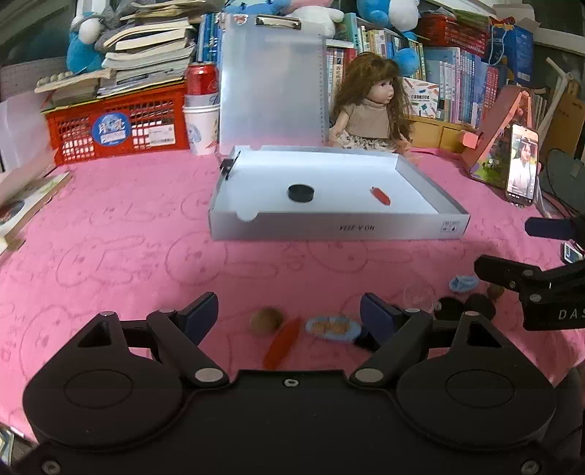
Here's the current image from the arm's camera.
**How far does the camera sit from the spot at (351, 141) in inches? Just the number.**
22.7

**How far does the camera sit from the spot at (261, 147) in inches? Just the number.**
18.0

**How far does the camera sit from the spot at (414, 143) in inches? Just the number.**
25.6

